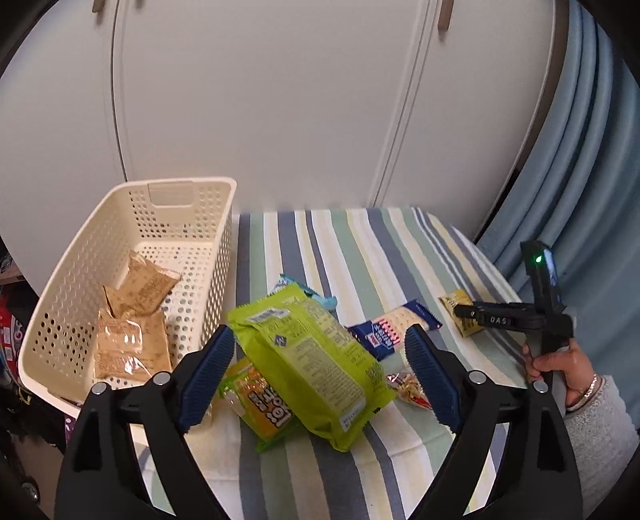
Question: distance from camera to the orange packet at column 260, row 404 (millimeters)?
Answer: Roughly 190 millimetres

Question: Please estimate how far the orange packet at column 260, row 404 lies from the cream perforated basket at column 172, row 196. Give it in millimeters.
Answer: Roughly 288 millimetres

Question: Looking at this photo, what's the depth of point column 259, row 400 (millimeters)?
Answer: Roughly 192 millimetres

